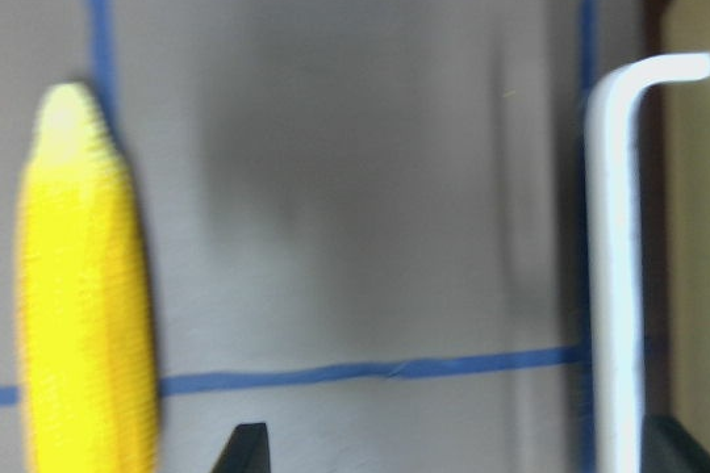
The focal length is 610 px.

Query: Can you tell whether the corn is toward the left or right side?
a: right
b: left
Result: b
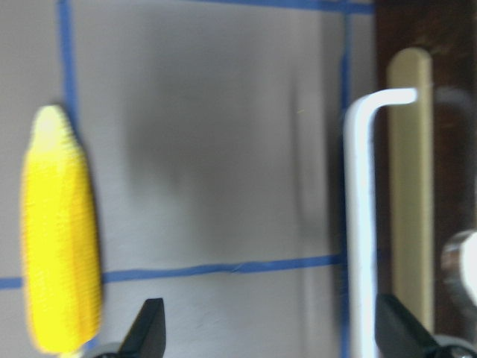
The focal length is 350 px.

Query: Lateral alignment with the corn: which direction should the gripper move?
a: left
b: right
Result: a
